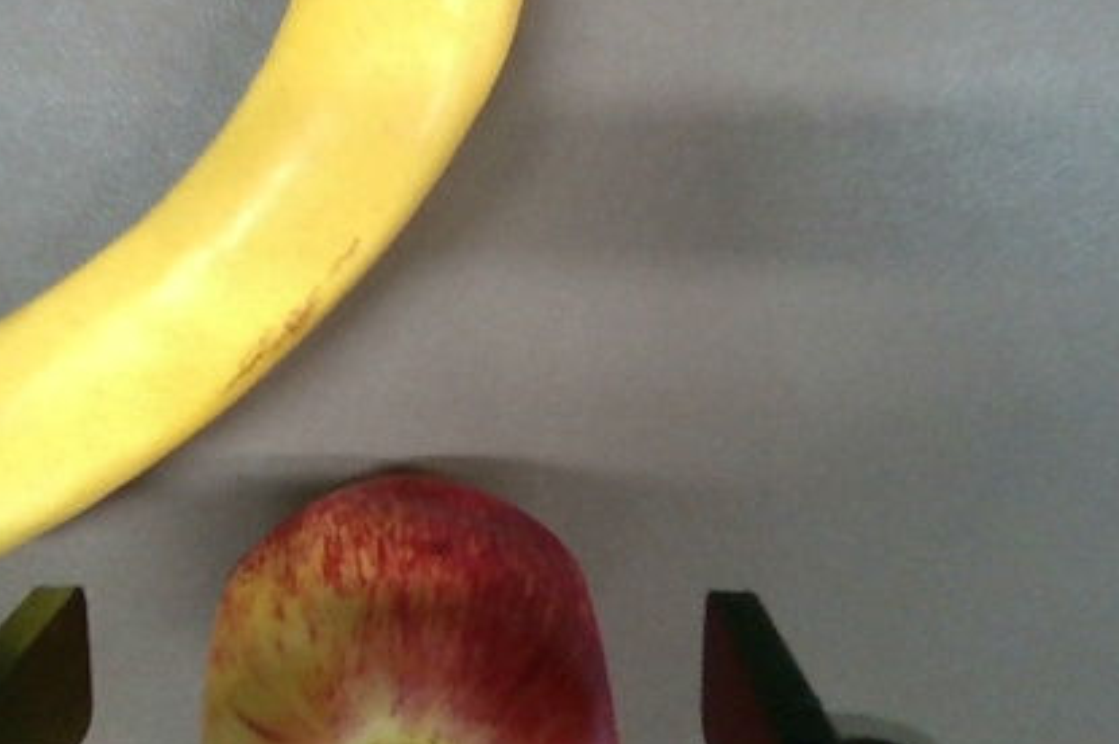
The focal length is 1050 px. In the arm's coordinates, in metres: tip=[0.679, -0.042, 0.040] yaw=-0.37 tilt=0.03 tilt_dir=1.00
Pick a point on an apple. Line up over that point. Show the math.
Apple: at (413, 688)
Where the gripper would land: (396, 649)
Error right in the image ≈ 0.003 m
Error up in the image ≈ 0.002 m
Image right, in the arm's axes = (cos(yaw), sin(yaw)) = (cos(-0.37), sin(-0.37)) = (0.932, -0.362)
Image up, in the arm's axes = (-sin(yaw), cos(yaw)) = (0.362, 0.932)
Move = error right × image right + error up × image up = 0.003 × (0.932, -0.362) + 0.002 × (0.362, 0.932) = (0.004, 0.001) m
New position = tip + move = (0.679, -0.042) + (0.004, 0.001) = (0.683, -0.041) m
Distance to move = √(0.004² + 0.001²) = 0.004 m
Lined up before moving (within 0.02 m)? 0.004 < 0.02, so yes
